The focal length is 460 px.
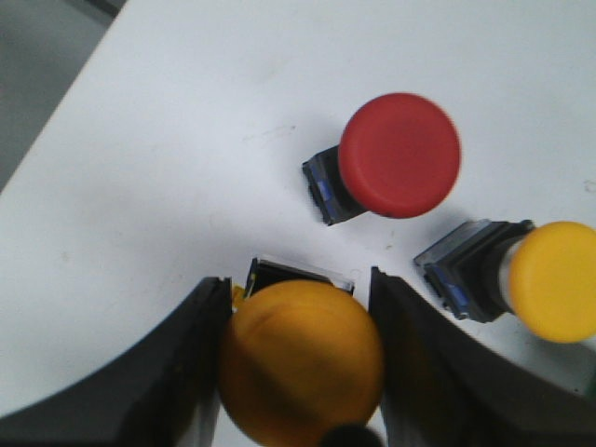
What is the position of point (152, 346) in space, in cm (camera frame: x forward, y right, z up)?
(8.0, -2.5, -2.5)

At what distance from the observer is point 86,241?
0.189 metres

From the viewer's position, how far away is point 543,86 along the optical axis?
0.227 meters

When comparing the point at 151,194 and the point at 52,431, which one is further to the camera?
the point at 151,194

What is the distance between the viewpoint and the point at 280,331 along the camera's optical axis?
0.098 m

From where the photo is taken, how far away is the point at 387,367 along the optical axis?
10.3cm

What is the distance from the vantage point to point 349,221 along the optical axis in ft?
0.682

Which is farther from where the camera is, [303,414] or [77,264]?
[77,264]

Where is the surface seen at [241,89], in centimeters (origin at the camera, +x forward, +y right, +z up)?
(20.3, -2.5, 5.1)

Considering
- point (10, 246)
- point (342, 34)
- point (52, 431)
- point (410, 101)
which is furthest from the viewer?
point (342, 34)

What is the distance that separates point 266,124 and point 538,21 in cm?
14.5

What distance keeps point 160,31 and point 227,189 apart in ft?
0.242

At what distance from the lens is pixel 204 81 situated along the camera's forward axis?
0.201m

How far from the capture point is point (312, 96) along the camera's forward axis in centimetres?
20.8

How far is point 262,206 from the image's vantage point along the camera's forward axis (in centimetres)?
20.1

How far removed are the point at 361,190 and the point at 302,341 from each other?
1.94 inches

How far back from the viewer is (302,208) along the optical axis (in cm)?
20.4

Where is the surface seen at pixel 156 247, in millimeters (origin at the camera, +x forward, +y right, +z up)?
(193, -60, -18)

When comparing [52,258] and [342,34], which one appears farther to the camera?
[342,34]

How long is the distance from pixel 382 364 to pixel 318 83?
0.140 meters

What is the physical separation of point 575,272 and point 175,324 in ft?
0.388

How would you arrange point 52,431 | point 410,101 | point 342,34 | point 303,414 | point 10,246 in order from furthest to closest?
point 342,34 → point 10,246 → point 410,101 → point 303,414 → point 52,431

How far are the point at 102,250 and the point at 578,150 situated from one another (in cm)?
22.6
